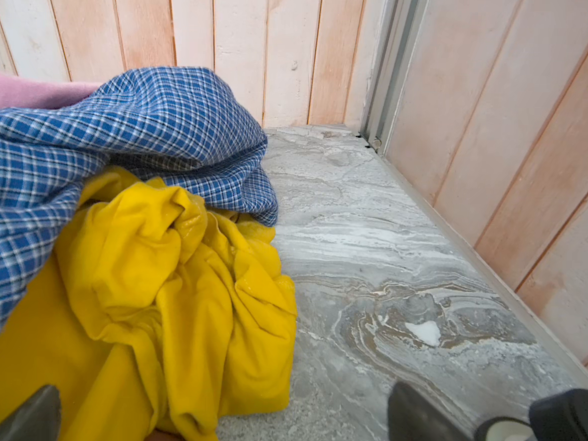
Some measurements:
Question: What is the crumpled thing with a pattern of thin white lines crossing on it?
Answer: A checked cloth or garment

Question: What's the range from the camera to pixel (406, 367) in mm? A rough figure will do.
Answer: 223 mm

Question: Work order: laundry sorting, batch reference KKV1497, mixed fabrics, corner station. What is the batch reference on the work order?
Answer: KKV1497

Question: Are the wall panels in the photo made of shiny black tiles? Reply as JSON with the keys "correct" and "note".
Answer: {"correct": false, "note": "The walls are light, pinkish-orange and whitish wood-look planks, not shiny black tiles."}

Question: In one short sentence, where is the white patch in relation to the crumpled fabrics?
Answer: The white patch is on the grey marbled surface, to the right of the fabrics.

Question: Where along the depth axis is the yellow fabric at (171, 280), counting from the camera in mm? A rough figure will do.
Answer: 149 mm

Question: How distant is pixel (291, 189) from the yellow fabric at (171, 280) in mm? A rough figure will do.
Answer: 220 mm

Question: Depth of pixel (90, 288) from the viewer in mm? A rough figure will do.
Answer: 126 mm

